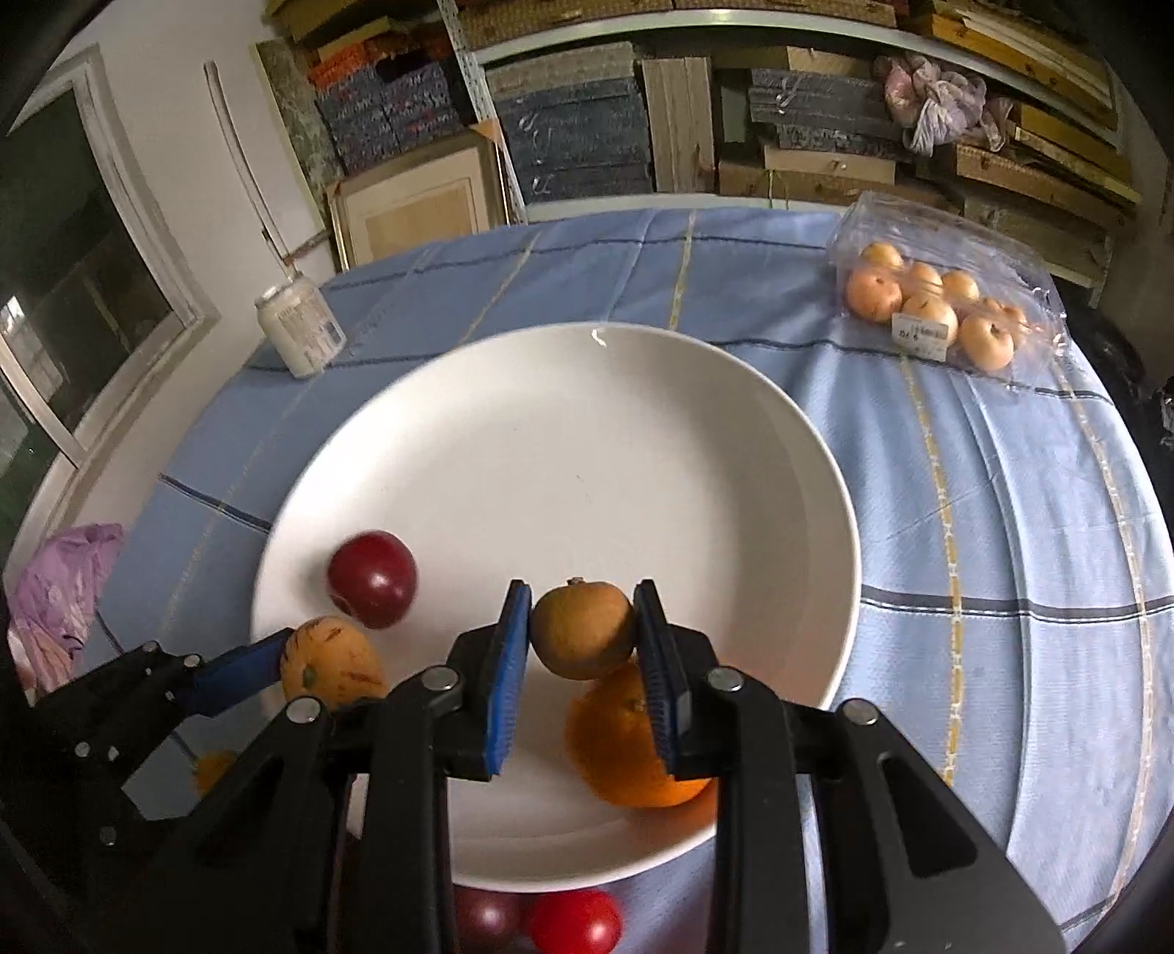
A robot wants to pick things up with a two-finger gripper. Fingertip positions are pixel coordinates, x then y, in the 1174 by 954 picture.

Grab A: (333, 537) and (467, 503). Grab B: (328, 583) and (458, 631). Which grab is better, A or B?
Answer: B

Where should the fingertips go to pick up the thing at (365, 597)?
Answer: [[351, 648], [430, 538]]

